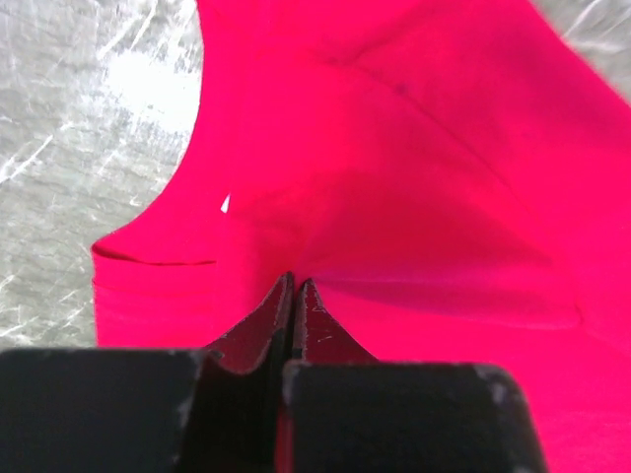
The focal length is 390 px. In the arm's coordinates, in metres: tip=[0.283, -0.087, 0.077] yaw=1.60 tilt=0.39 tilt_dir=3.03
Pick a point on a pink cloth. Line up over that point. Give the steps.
Pink cloth: pixel (421, 157)
Spot straight below the gripper: (297, 213)
Error right in the image ≈ 0.063 m
Error up in the image ≈ 0.031 m
Image right, in the arm's axes = (cos(yaw), sin(yaw)) = (cos(1.60), sin(1.60)) = (-0.029, 1.000)
Image up, in the arm's axes = (-sin(yaw), cos(yaw)) = (-1.000, -0.029)
Move = error right × image right + error up × image up = 0.063 × (-0.029, 1.000) + 0.031 × (-1.000, -0.029) = (-0.033, 0.062) m
Target = tip + move = (0.283, -0.087) + (-0.033, 0.062) = (0.250, -0.025) m
Length of the move = √((-0.033)² + 0.062²) = 0.070 m
Lined up before the move (within 0.02 m)? 0.070 ≥ 0.02, so no
